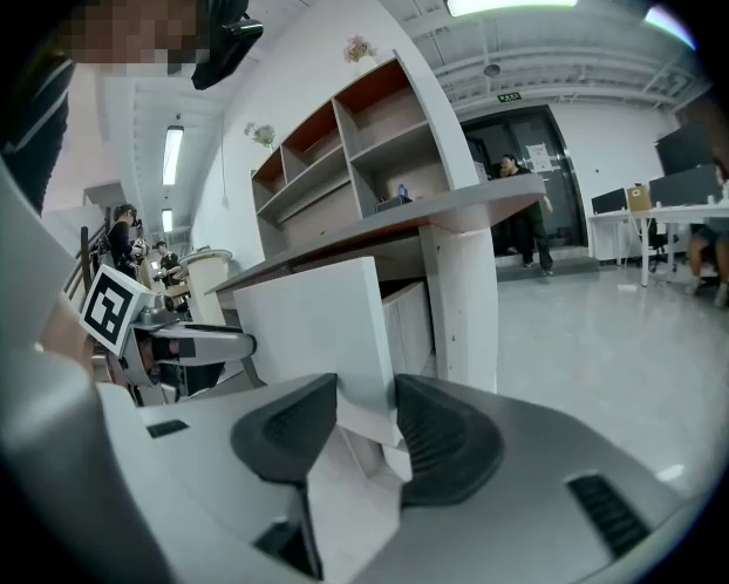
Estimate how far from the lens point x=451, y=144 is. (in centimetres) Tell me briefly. Maybe 27.2 centimeters.
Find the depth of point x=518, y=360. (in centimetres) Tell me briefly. It's about 52.3 centimeters away.
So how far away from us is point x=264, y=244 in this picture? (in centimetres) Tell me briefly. Estimated at 56.3 centimeters.
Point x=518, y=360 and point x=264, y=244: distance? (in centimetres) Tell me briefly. Roughly 103.5 centimeters.
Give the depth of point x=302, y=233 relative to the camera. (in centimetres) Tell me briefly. Looks like 55.4 centimeters.
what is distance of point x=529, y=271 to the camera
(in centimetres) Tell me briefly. I'd say 138.2 centimeters.
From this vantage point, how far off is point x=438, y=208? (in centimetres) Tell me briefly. Roughly 6.7 centimeters from the viewpoint.
